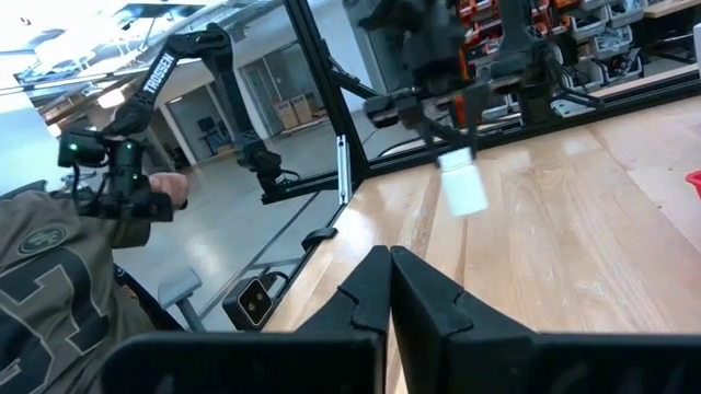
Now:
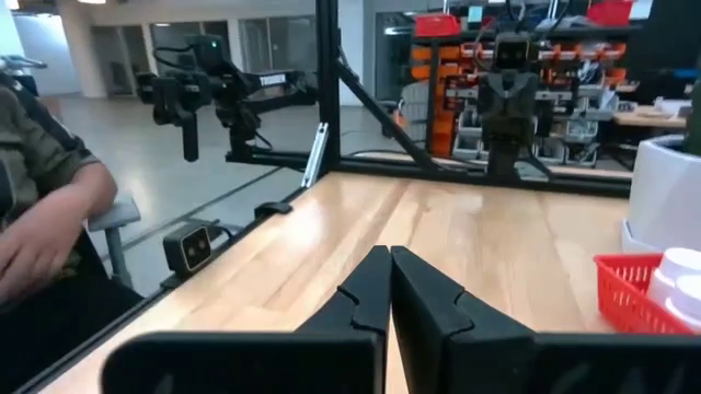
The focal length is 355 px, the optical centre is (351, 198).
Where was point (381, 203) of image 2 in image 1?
[423, 194]
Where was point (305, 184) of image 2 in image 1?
[342, 201]
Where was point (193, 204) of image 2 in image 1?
[253, 250]
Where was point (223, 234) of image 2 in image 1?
[278, 278]
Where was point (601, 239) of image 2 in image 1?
[684, 150]
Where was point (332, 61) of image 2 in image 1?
[327, 73]
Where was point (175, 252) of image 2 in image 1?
[237, 312]
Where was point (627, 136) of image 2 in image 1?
[668, 28]
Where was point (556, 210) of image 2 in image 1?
[617, 137]
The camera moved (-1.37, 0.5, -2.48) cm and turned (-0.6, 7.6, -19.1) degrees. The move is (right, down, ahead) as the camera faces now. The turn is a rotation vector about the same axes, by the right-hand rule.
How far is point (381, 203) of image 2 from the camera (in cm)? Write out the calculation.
Match in image 1: (423, 194)
Lens distortion: small
Corrected for the turn = (423, 194) rotated by (0.6, -7.6, 19.1) degrees = (374, 206)
Shift in x = 374 − 381 = -7 px, too small to triangulate
Depth by eye ≈ 62.8 cm
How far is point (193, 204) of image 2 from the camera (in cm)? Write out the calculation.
Match in image 1: (253, 250)
Lens distortion: small
Corrected for the turn = (253, 250) rotated by (0.6, -7.6, 19.1) degrees = (189, 204)
Shift in x = 189 − 193 = -4 px, too small to triangulate
Depth by eye ≈ 263.7 cm
